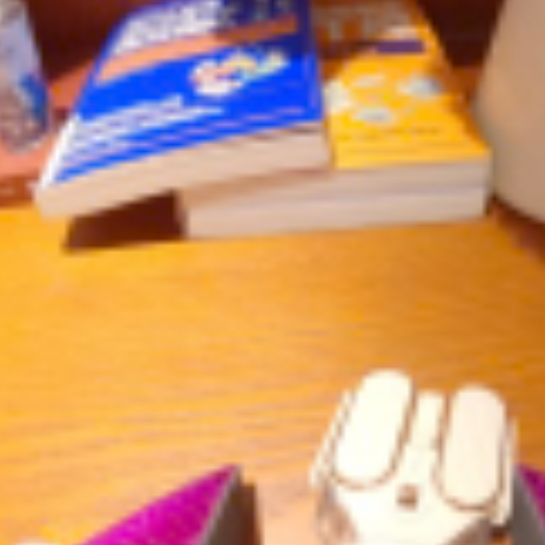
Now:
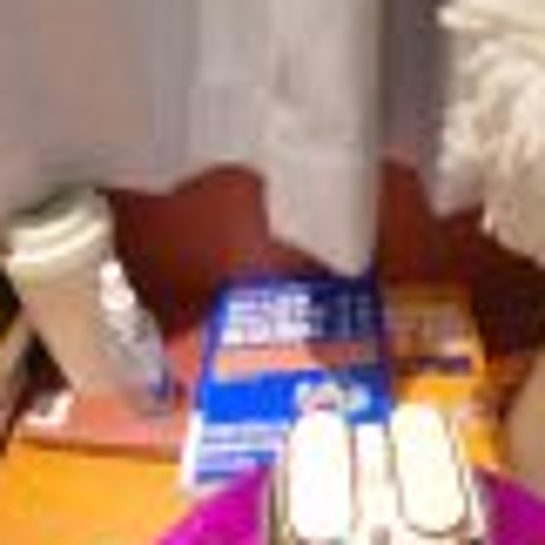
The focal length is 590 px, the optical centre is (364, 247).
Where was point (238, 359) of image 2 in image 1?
[130, 58]
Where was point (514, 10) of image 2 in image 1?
out of view
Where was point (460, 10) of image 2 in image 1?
out of view
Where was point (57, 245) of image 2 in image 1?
out of view
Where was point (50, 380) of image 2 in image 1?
out of view
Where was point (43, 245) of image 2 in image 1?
out of view
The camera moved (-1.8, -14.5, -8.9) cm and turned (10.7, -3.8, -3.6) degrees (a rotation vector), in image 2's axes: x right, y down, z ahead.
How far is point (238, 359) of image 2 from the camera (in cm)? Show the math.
Match in image 1: (130, 58)
Lens distortion: too large to triangulate
Estimated depth ≈ 43.9 cm
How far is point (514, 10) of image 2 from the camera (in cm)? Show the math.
Match in image 1: out of view, so can't triangulate
Estimated depth ≈ 18.9 cm
